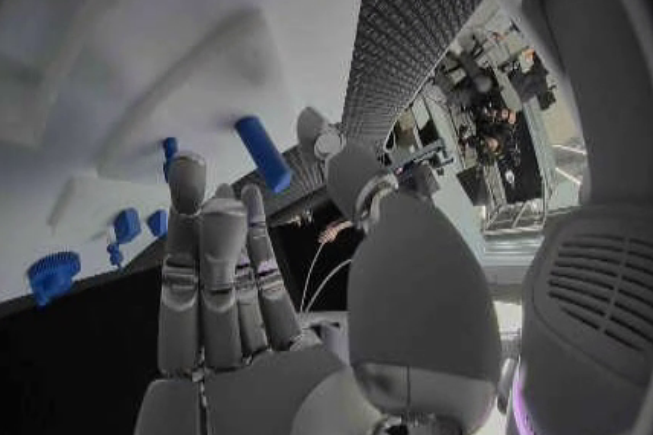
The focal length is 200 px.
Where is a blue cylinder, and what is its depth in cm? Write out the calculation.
Position in the image: (264, 153)
Edges: (242, 117), (285, 188)
Span in pixels = sqrt((285 - 242)^2 + (188 - 117)^2) = 83 px
Real span: about 4.8 cm
Distance from the camera = focal length * real span / span in pixels = 200 * 4.8 / 83 = 11.6 cm
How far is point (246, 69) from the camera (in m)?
0.09
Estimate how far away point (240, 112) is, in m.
0.12
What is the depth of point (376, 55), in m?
0.14
